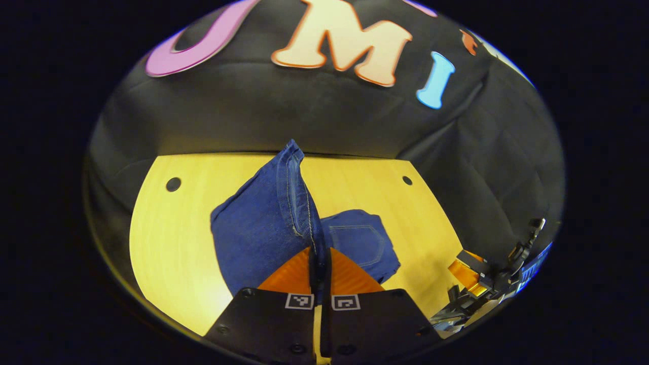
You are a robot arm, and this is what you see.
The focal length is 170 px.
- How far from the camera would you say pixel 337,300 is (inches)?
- 2.4 inches
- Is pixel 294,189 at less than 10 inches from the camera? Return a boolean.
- true
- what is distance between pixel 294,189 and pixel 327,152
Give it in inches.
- 14.9 inches
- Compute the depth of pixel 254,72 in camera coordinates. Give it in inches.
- 8.6 inches
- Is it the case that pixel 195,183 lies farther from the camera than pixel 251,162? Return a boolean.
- false
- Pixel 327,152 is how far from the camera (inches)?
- 20.3 inches
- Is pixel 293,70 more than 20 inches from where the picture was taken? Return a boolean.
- false
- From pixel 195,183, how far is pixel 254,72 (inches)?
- 13.7 inches
